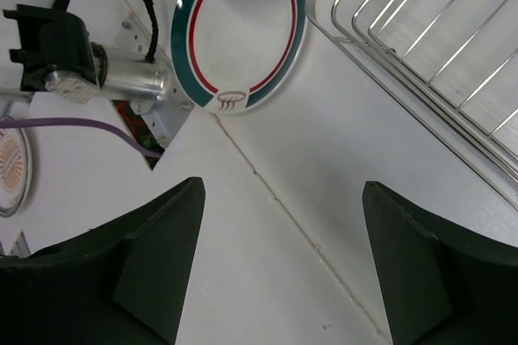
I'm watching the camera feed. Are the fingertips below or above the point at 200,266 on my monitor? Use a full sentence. In the picture, the fingertips are above the point at 200,266.
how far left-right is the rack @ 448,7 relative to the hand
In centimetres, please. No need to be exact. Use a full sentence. For the fingers to line up with the rack @ 448,7, the hand should shift 14 centimetres right.
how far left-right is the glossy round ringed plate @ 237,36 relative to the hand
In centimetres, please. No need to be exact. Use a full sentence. For the fingers to line up with the glossy round ringed plate @ 237,36, the hand should shift 5 centimetres left.
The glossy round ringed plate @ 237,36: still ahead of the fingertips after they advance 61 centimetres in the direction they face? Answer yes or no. No.
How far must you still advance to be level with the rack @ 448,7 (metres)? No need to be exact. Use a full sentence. The approach depth from the fingertips to the rack @ 448,7 is about 0.19 metres.
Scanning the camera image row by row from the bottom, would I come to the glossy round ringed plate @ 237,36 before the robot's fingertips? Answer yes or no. No.
